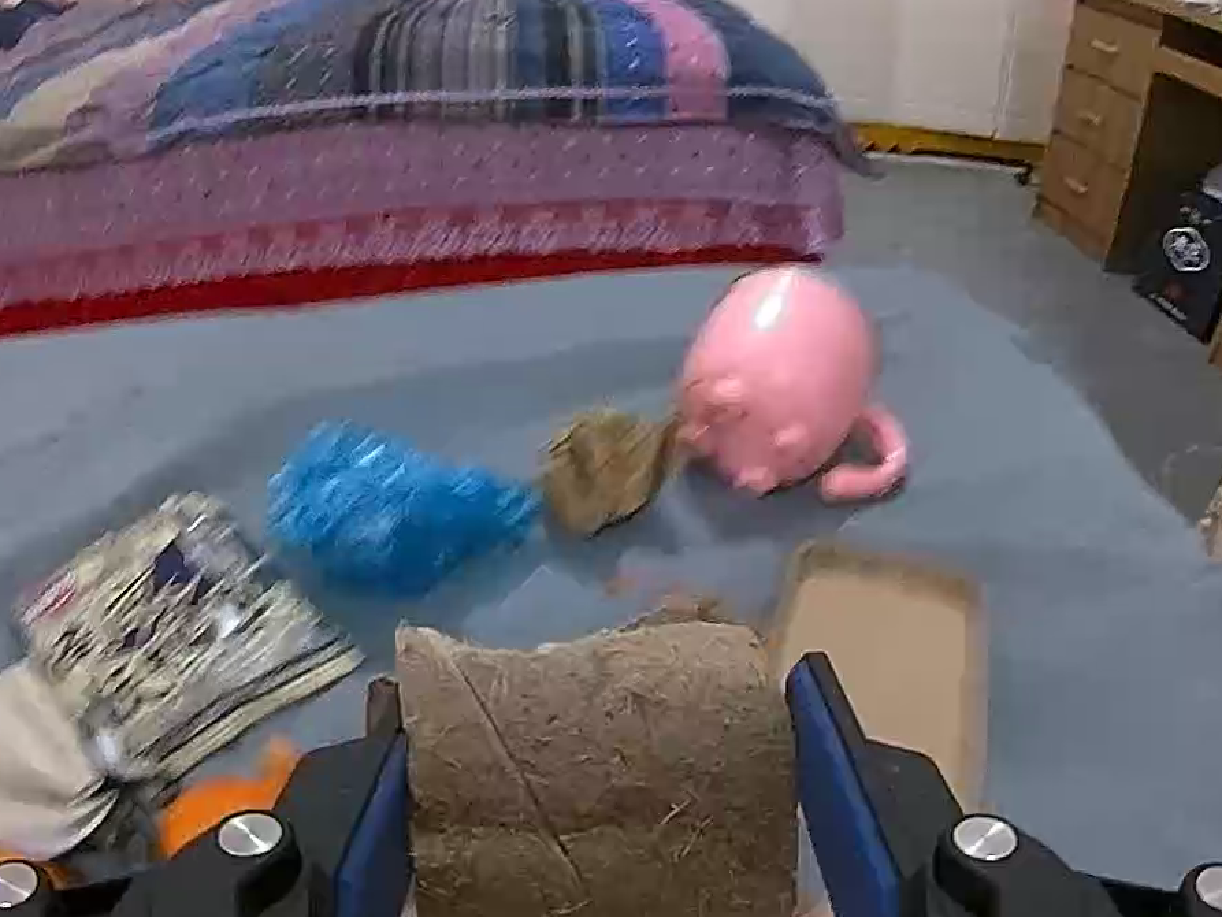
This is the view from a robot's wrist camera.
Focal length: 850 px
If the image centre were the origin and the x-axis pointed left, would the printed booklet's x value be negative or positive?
positive
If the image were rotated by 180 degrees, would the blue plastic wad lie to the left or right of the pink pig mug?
right
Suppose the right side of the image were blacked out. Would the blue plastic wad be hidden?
no
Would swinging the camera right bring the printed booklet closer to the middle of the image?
no
